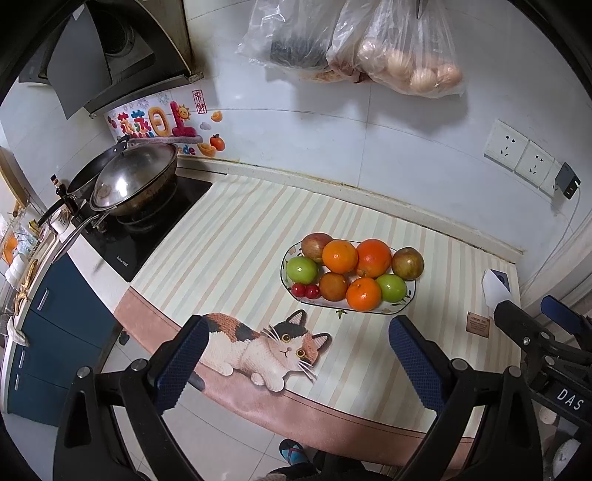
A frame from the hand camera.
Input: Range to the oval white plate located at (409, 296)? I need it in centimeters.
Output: I'd estimate 39.9 centimeters.
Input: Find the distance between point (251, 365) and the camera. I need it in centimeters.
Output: The camera is 36.3 centimeters from point (251, 365).
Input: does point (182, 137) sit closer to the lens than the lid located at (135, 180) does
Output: no
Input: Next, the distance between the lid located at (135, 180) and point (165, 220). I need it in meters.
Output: Close to 0.164 meters.
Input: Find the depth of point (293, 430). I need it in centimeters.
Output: 29.1 centimeters, roughly.
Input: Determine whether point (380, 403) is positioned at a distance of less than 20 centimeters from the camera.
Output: no
